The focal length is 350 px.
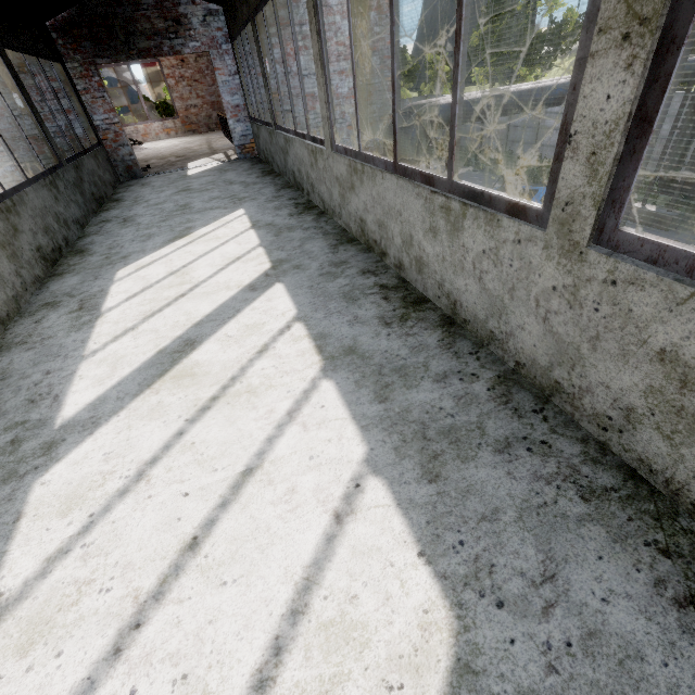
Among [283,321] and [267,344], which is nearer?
[267,344]

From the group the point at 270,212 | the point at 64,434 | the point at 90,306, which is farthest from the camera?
the point at 270,212

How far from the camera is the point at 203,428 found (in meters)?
1.92

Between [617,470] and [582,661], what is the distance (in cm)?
75

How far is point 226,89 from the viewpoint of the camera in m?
8.33

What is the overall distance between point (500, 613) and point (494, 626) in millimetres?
44

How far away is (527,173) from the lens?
71.8ft

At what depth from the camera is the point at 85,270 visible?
4039 mm

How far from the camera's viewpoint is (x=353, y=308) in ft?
8.94

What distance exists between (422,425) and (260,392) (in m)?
0.98

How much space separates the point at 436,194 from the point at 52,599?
272 centimetres

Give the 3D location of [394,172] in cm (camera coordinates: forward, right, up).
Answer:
(267, 36, 135)

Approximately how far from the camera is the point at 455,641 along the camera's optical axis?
1101mm

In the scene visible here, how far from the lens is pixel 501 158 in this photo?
24969mm

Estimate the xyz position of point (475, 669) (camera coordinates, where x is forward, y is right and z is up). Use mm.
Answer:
(1045, 384, -968)

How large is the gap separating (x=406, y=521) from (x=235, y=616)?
702 millimetres

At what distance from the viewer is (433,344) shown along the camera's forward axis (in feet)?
7.44

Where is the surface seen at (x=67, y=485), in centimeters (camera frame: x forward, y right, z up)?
(173, -139, -69)

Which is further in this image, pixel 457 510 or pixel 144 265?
pixel 144 265

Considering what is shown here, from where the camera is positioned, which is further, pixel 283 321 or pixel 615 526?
pixel 283 321

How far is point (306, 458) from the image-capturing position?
1694mm

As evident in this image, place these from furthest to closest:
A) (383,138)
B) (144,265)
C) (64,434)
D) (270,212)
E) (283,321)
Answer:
(383,138) → (270,212) → (144,265) → (283,321) → (64,434)

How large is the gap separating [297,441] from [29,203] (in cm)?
483
